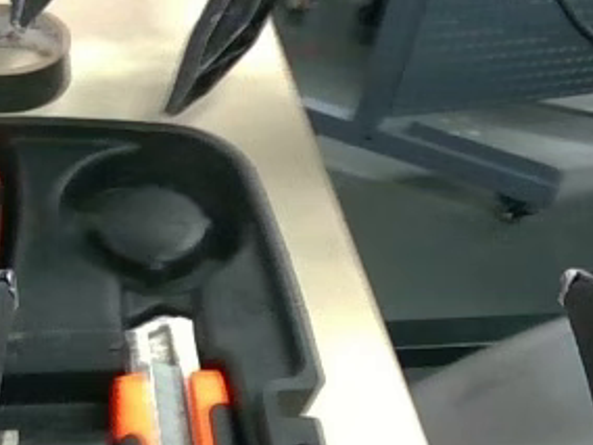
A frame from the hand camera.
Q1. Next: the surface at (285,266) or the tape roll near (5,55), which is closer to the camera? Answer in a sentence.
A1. That would be the surface at (285,266).

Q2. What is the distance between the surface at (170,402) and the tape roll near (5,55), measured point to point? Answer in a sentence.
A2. That's roughly 16.6 centimetres.

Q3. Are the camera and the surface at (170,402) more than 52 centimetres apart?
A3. No.

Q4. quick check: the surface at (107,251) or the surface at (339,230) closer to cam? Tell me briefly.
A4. the surface at (107,251)

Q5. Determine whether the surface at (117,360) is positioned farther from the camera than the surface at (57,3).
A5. No.

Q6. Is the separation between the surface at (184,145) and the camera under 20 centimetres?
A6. No.

